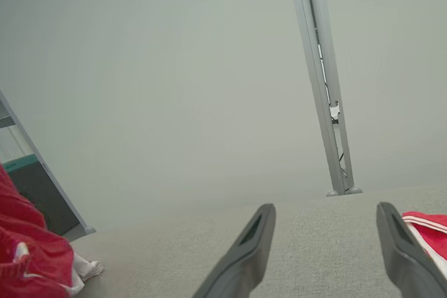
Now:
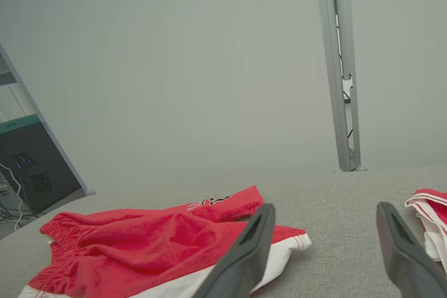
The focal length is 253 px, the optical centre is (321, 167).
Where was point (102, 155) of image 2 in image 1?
[100, 192]
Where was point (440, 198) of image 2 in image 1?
[425, 221]
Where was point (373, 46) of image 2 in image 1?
[356, 73]
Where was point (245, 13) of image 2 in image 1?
[233, 50]
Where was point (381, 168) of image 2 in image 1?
[375, 187]
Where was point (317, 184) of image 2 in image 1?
[310, 211]
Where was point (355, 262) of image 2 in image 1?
[347, 290]
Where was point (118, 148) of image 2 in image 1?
[115, 184]
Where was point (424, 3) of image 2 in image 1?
[401, 31]
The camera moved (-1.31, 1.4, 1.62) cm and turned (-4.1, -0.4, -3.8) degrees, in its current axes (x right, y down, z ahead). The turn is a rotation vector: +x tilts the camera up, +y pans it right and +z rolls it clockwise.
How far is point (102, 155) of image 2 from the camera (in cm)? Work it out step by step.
Match in image 1: (100, 192)
Lens distortion: too large to triangulate
Depth by eye ~ 85.0 cm
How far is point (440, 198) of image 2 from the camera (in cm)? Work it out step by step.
Match in image 1: (425, 221)
Lens distortion: small
Without the rotation = (425, 221) rotated by (4.1, 0.4, 3.8) degrees = (422, 209)
Parallax in x = 422 - 440 = -18 px
Pixels from centre = 422 - 321 = 101 px
Depth = (focal length * move right - pixels from centre * move ahead) / parallax = (253 * (-1.31) - 101 * 1.62) / (-18) = (-331.43 - 163.62) / (-18) = -495.05 / (-18) = 27.5 cm
